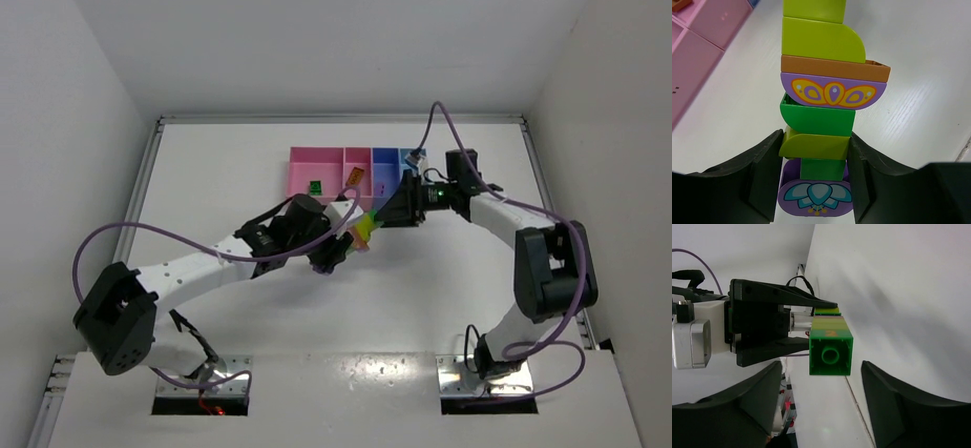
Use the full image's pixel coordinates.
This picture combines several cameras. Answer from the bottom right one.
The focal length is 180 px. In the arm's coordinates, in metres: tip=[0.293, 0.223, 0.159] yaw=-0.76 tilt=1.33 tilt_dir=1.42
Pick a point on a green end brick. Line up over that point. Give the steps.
Green end brick: pixel (831, 356)
Going straight down, the gripper lands at: (952, 359)
Gap right in the picture ≈ 0.021 m, ignoring height (the point only appears left of the landing spot because of the viewpoint)
Gap up in the picture ≈ 0.008 m
Picture right, in the arm's axes = (cos(yaw), sin(yaw)) = (cos(-0.76), sin(-0.76)) = (0.725, -0.689)
Picture up, in the arm's axes = (-sin(yaw), cos(yaw)) = (0.689, 0.725)
Move = gap right × picture right + gap up × picture up = 0.021 × (0.725, -0.689) + 0.008 × (0.689, 0.725) = (0.021, -0.009) m
New position = tip + move = (0.293, 0.223) + (0.021, -0.009) = (0.314, 0.214) m
Length of the move = √(0.021² + (-0.009)²) = 0.023 m
Lined up to begin with (within 0.02 m)? 0.023 ≥ 0.02, so no
